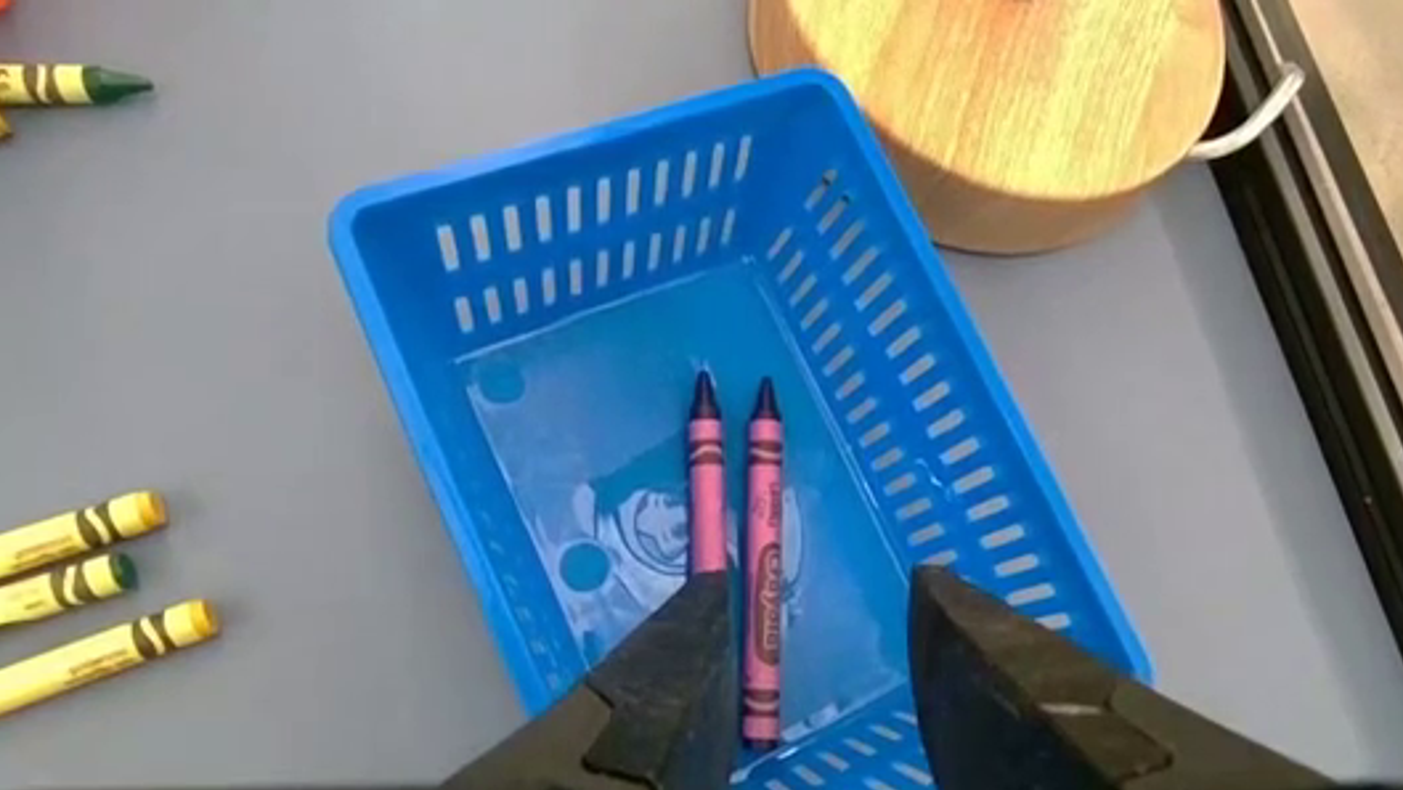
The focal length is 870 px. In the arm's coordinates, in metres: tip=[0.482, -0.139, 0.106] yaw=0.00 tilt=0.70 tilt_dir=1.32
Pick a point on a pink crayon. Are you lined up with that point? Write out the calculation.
Pink crayon: pixel (765, 555)
Going straight down, the gripper lands at: (686, 682)
Error right in the image ≈ 0.016 m
Error up in the image ≈ 0.029 m
Image right, in the arm's axes = (cos(yaw), sin(yaw)) = (cos(0.00), sin(0.00)) = (1.000, 0.000)
Image up, in the arm's axes = (-sin(yaw), cos(yaw)) = (0.000, 1.000)
Move = error right × image right + error up × image up = 0.016 × (1.000, 0.000) + 0.029 × (0.000, 1.000) = (0.016, 0.029) m
Target = tip + move = (0.482, -0.139) + (0.016, 0.029) = (0.498, -0.110) m
Length of the move = √(0.016² + 0.029²) = 0.033 m
Lined up (within 0.02 m)? 0.033 ≥ 0.02, so no
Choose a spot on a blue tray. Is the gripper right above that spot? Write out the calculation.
Blue tray: pixel (693, 237)
Going straight down, the gripper lands at: (686, 682)
Error right in the image ≈ -0.004 m
Error up in the image ≈ 0.108 m
Image right, in the arm's axes = (cos(yaw), sin(yaw)) = (cos(0.00), sin(0.00)) = (1.000, 0.000)
Image up, in the arm's axes = (-sin(yaw), cos(yaw)) = (0.000, 1.000)
Move = error right × image right + error up × image up = -0.004 × (1.000, 0.000) + 0.108 × (0.000, 1.000) = (-0.004, 0.108) m
Target = tip + move = (0.482, -0.139) + (-0.004, 0.108) = (0.478, -0.031) m
Length of the move = √((-0.004)² + 0.108²) = 0.108 m
Lined up (within 0.02 m)? 0.108 ≥ 0.02, so no
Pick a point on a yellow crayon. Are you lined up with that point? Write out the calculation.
Yellow crayon: pixel (115, 650)
Going straight down, the gripper lands at: (686, 682)
Error right in the image ≈ -0.121 m
Error up in the image ≈ 0.003 m
Image right, in the arm's axes = (cos(yaw), sin(yaw)) = (cos(0.00), sin(0.00)) = (1.000, 0.000)
Image up, in the arm's axes = (-sin(yaw), cos(yaw)) = (0.000, 1.000)
Move = error right × image right + error up × image up = -0.121 × (1.000, 0.000) + 0.003 × (0.000, 1.000) = (-0.121, 0.003) m
Target = tip + move = (0.482, -0.139) + (-0.121, 0.003) = (0.361, -0.136) m
Length of the move = √((-0.121)² + 0.003²) = 0.121 m
Lined up (within 0.02 m)? 0.121 ≥ 0.02, so no
